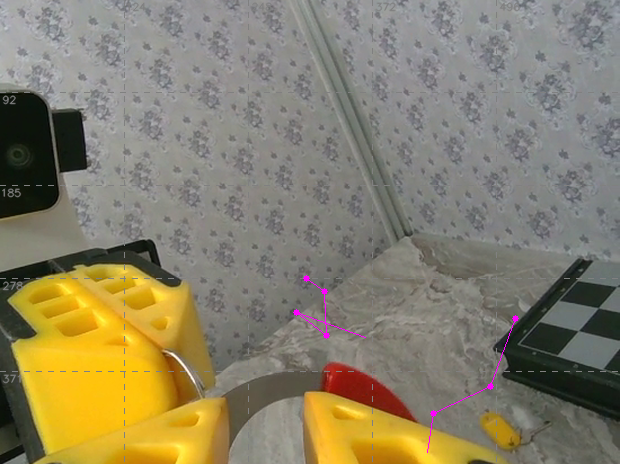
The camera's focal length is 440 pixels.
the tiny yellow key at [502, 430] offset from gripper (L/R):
right 239 mm
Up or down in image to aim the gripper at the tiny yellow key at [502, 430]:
down
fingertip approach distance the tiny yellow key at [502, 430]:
244 mm
